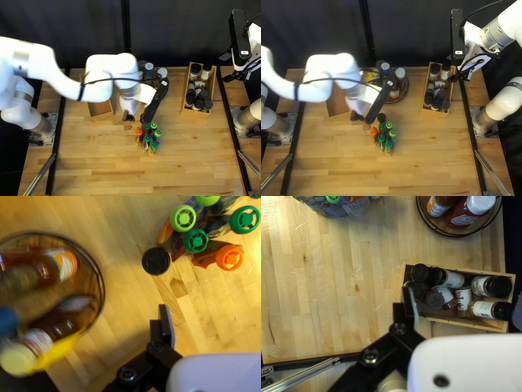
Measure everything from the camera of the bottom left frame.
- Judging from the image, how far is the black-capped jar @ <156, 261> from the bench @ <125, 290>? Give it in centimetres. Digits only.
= 14.9
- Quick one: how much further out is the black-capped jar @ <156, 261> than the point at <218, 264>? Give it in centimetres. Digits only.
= 5.1
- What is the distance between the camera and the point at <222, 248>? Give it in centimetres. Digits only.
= 23.8
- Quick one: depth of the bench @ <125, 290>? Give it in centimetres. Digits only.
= 42.5
